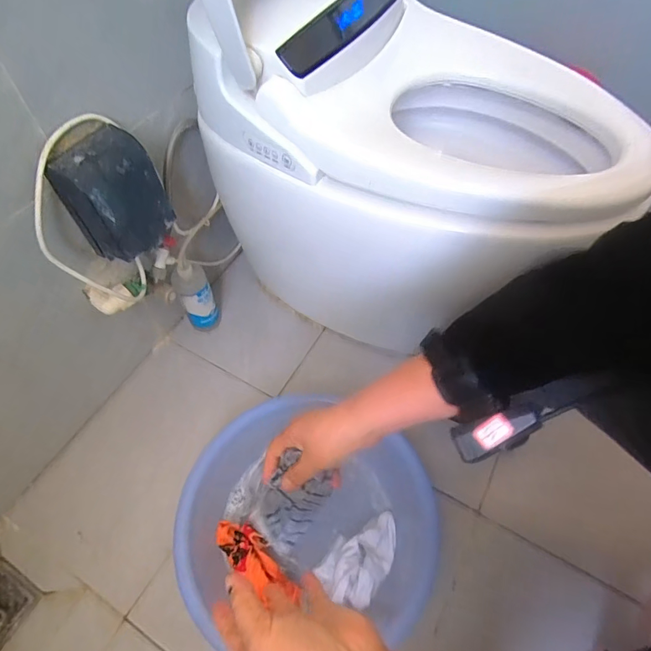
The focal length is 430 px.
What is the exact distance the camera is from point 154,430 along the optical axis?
0.797 meters

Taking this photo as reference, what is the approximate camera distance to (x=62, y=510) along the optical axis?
2.348ft

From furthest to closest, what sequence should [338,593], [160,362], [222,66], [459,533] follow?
[160,362] > [459,533] > [338,593] > [222,66]

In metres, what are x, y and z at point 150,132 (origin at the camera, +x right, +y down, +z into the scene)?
(-0.284, -0.313, 0.699)

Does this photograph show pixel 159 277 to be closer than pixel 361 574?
No

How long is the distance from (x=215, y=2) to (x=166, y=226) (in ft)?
1.004

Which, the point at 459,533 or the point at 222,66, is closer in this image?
the point at 222,66

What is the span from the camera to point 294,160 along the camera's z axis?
55.2 centimetres

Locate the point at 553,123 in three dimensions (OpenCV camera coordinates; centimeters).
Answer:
(34.6, -30.7, 65.2)

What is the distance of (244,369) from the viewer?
0.856m

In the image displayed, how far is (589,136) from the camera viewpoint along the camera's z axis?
60.3 cm

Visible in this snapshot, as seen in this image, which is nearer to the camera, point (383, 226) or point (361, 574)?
point (383, 226)

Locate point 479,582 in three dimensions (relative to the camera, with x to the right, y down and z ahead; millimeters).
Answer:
(241, 401, 671)

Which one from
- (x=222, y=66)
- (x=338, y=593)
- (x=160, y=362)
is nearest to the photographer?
(x=222, y=66)

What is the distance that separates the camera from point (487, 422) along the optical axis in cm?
35.7

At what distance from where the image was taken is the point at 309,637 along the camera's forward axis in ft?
0.830

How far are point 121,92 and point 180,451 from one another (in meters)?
0.609

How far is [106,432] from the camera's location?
0.788 metres

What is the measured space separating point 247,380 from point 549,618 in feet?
2.039

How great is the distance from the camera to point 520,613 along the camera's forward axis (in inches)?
25.38

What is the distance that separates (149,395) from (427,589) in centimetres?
58.9

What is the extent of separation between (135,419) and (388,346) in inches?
19.76

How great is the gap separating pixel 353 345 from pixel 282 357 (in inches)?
5.78
